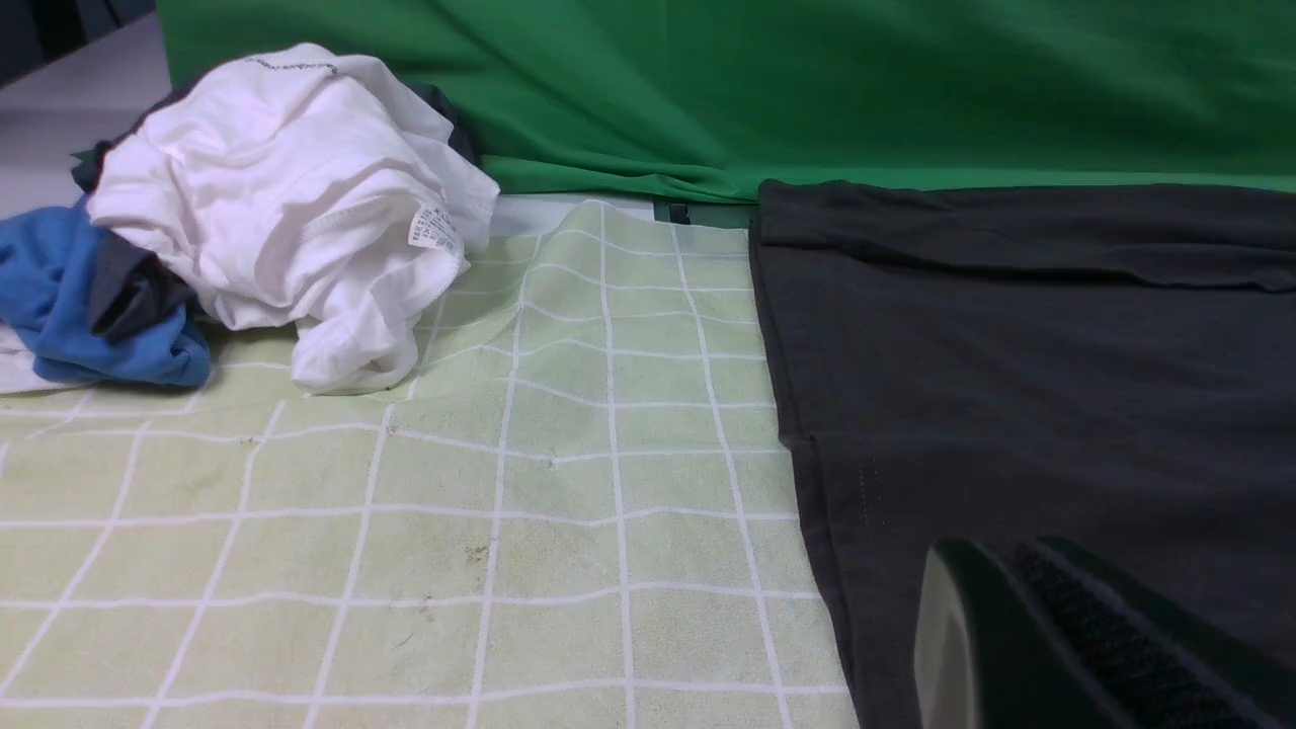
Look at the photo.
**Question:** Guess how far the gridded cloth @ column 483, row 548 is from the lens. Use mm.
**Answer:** 334 mm from the camera.

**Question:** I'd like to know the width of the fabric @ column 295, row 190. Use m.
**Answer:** About 0.165 m, judging by the image.

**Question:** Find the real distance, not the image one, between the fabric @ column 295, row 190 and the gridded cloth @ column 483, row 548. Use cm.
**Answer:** That's roughly 19.8 cm.

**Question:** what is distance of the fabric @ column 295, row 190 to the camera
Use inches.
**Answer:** About 16.5 in from the camera.

